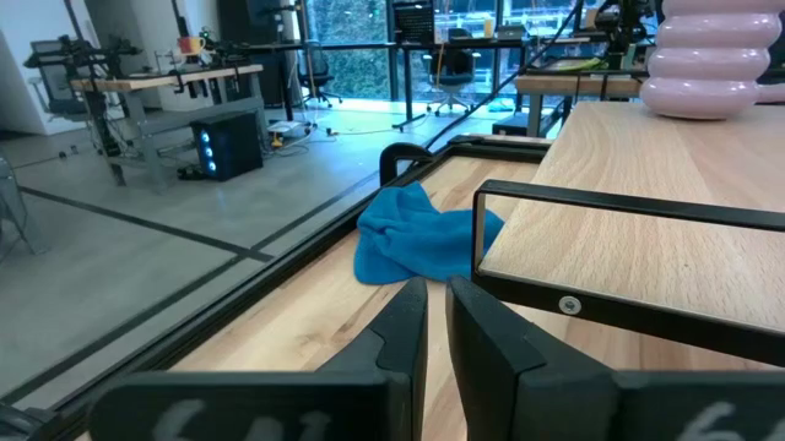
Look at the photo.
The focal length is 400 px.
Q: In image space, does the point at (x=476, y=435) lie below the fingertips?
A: Yes
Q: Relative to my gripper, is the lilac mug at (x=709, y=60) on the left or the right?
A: Right
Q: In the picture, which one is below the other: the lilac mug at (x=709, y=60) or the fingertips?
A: The fingertips
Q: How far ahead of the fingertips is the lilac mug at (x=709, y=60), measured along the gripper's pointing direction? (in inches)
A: 10.3 in
